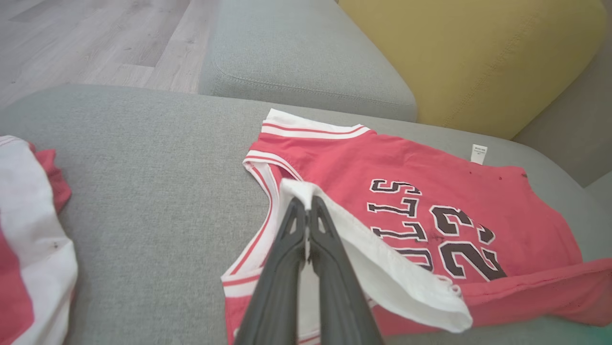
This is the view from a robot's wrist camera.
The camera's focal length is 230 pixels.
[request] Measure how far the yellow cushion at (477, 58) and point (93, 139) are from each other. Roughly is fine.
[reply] That's roughly 74 cm.
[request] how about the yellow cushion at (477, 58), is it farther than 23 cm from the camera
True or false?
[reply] true
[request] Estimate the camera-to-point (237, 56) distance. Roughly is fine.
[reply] About 51 cm.
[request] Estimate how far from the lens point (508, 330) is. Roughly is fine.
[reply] Approximately 22 cm.
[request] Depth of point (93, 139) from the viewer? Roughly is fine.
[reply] About 25 cm from the camera.
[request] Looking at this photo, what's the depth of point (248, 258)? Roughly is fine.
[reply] Roughly 19 cm from the viewpoint.
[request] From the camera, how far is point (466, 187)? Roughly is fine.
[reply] Around 33 cm.
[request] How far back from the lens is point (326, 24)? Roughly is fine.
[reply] Looks like 77 cm.
